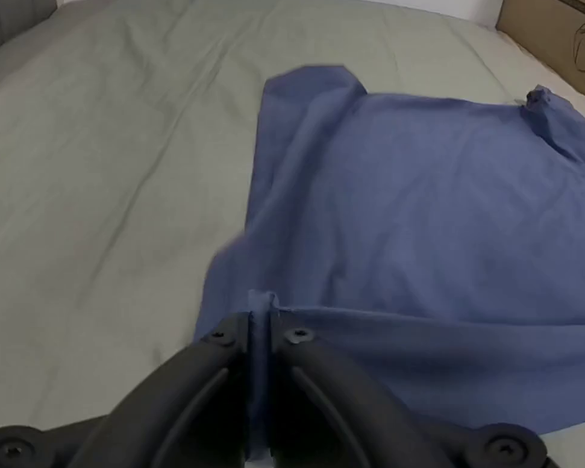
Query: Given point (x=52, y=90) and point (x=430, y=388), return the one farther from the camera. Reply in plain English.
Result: As for point (x=52, y=90) and point (x=430, y=388), the farther away is point (x=52, y=90).
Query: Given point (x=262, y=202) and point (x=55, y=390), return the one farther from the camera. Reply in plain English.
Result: As for point (x=262, y=202) and point (x=55, y=390), the farther away is point (x=262, y=202).
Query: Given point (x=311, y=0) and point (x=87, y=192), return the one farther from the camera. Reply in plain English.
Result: As for point (x=311, y=0) and point (x=87, y=192), the farther away is point (x=311, y=0).
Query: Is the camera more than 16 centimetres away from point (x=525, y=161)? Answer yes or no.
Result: yes
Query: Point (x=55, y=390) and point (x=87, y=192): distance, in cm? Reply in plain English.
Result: Measured in 3D, the distance from point (x=55, y=390) to point (x=87, y=192) is 17.7 centimetres.
